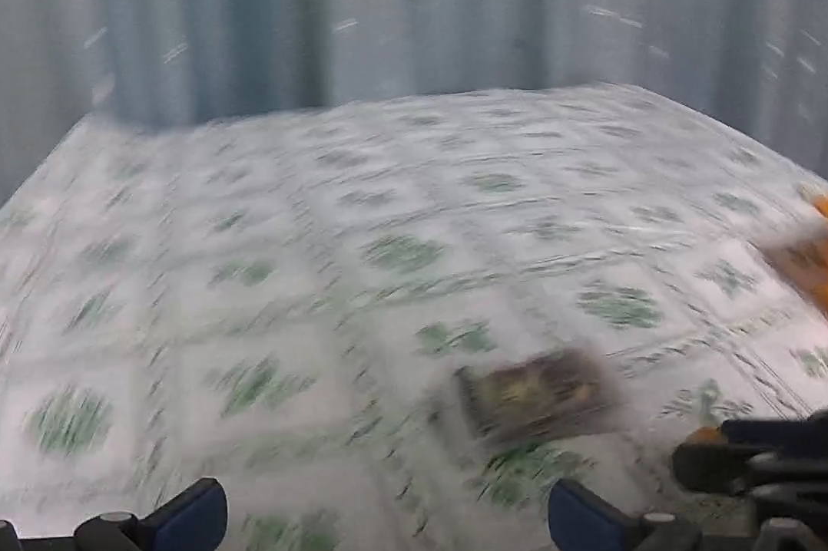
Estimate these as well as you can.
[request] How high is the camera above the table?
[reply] Roughly 18.9 centimeters
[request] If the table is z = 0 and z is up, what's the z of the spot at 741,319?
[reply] Roughly 0.0 centimeters
